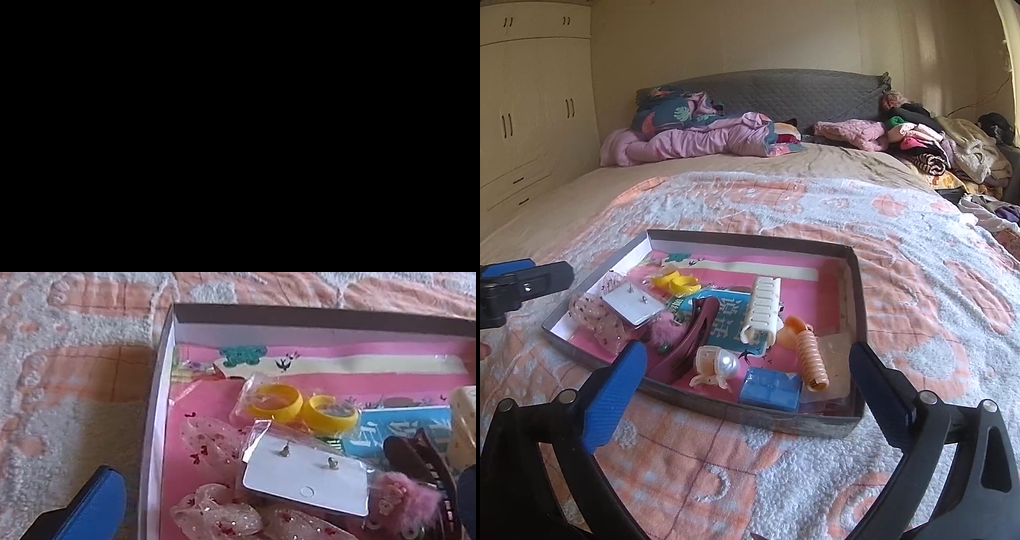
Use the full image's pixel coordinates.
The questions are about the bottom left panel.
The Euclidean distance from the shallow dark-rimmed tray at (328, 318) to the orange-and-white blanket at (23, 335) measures 26.1cm.
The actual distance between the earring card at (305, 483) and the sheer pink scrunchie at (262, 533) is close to 3.5cm.
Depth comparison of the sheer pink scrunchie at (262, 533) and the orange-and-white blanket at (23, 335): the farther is the orange-and-white blanket.
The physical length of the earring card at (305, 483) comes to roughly 6.7cm.
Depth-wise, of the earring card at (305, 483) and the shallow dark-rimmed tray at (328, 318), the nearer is the earring card.
